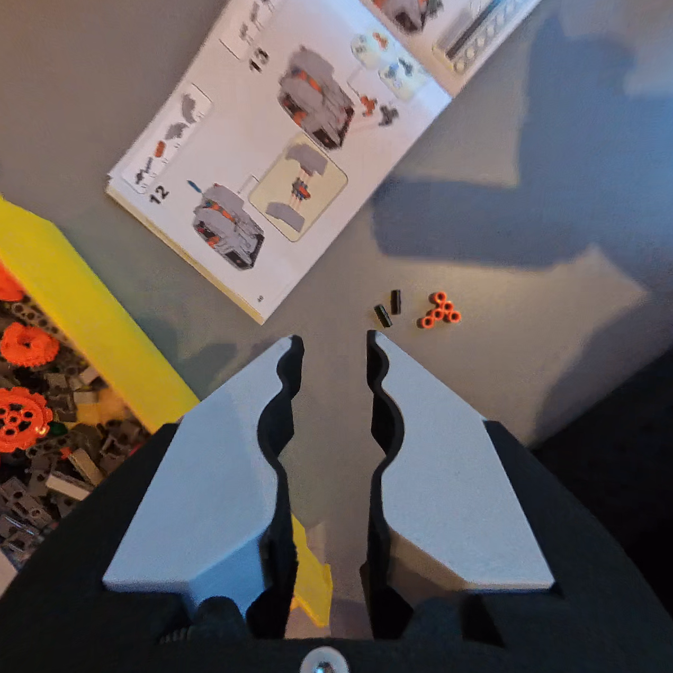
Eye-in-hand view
farther item, pixel (260, 408) vs pixel (503, 117):
pixel (503, 117)
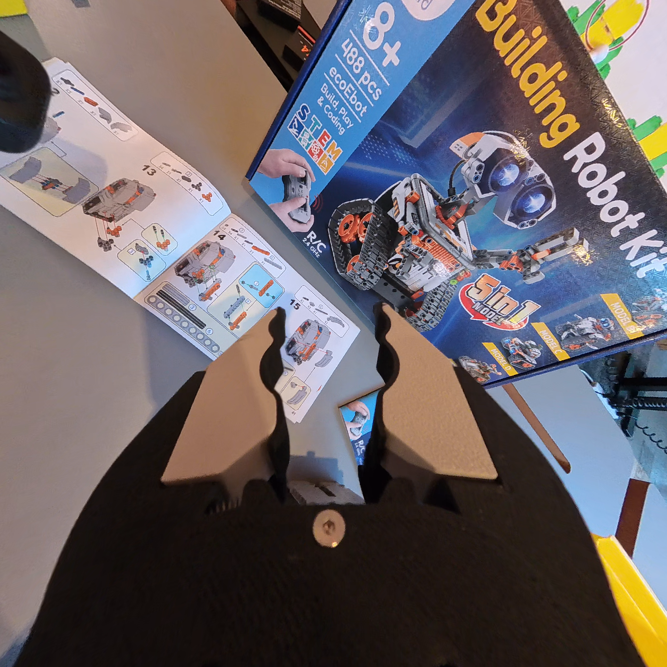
farther item, pixel (585, 22) vs pixel (255, 414):
pixel (585, 22)
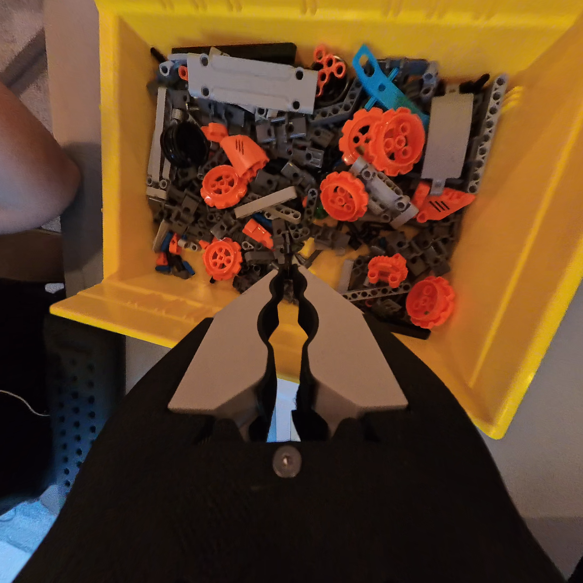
farther item, pixel (379, 77) vs pixel (73, 134):
pixel (73, 134)
